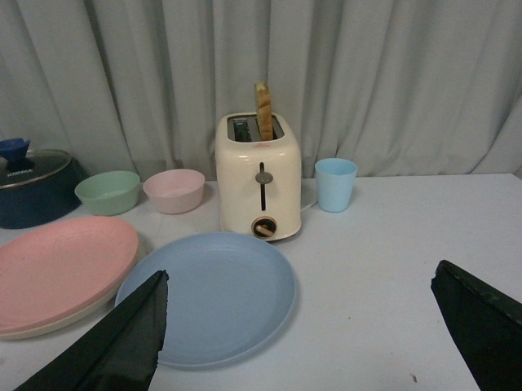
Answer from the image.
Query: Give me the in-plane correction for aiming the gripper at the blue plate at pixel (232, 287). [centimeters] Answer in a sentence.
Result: Move 4.8 cm to the left and 26.0 cm down to align with the blue plate at pixel (232, 287).
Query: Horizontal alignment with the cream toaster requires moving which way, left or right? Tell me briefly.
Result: My answer: left.
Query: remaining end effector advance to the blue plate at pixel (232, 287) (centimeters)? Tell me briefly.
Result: It's 25.2 cm.
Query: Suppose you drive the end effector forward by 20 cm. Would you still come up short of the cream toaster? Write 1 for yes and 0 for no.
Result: 1
